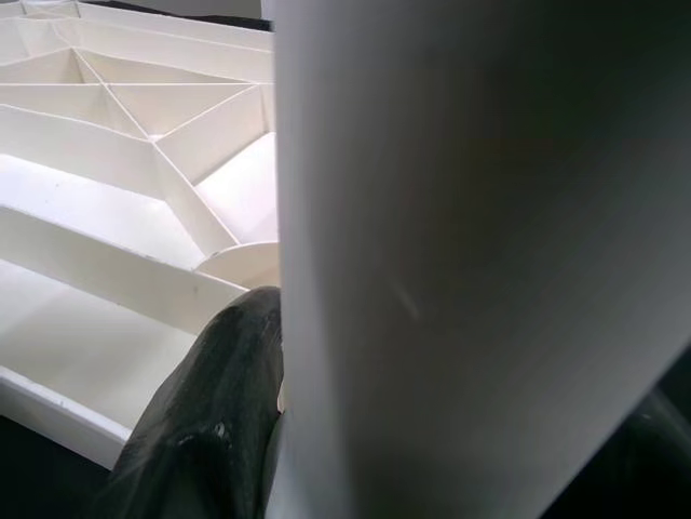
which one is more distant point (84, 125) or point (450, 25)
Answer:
That's point (84, 125).
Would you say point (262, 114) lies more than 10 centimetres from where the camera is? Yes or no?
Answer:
yes
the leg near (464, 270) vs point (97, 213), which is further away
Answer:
Point (97, 213) is further away.
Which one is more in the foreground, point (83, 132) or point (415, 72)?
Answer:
Point (415, 72) sits closer.
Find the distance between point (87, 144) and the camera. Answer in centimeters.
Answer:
Point (87, 144) sits about 23.0 centimetres away.
